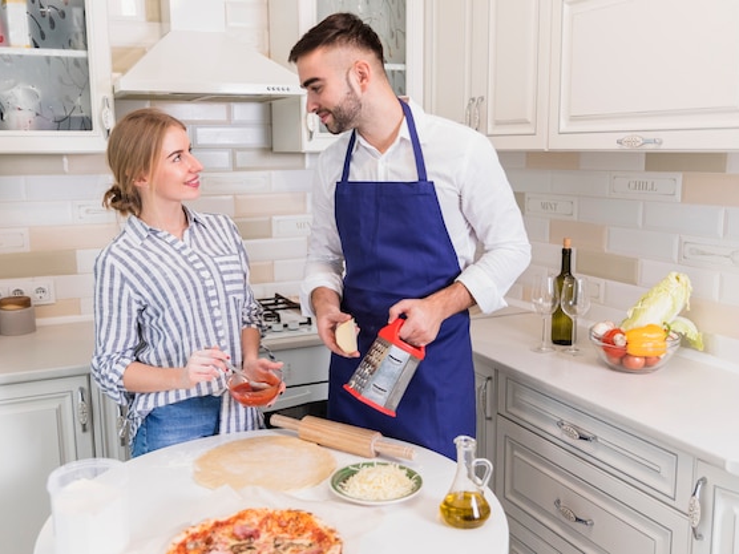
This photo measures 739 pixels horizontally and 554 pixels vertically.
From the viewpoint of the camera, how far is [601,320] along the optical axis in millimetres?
2625

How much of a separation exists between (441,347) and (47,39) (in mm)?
1556

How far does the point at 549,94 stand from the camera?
225cm

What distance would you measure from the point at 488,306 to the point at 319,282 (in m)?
0.45

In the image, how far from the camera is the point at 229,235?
1.96 m

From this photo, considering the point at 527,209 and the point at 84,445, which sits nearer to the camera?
the point at 84,445

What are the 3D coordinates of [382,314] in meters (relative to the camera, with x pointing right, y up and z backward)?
(0.03, -0.09, -1.91)

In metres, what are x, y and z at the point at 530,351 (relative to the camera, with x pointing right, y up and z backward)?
(0.49, -0.23, -2.35)

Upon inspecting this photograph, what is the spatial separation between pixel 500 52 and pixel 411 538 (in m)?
1.69

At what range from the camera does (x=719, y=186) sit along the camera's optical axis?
215cm

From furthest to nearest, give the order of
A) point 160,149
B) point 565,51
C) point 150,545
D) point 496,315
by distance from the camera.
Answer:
point 496,315 > point 565,51 > point 160,149 > point 150,545

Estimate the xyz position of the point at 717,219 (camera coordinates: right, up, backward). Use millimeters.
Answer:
(972, 160, -2169)

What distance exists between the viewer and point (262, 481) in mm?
1477

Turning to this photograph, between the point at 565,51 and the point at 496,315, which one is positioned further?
the point at 496,315

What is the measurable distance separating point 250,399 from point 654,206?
1431mm

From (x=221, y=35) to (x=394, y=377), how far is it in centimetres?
152

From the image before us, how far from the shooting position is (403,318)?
5.71 feet

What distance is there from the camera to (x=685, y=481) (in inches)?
66.8

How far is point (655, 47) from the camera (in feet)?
6.23

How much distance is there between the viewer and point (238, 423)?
1.85 metres

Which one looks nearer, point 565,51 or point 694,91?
point 694,91

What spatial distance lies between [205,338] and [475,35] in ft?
4.68

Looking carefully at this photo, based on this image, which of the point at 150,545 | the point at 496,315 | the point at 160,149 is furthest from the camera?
the point at 496,315
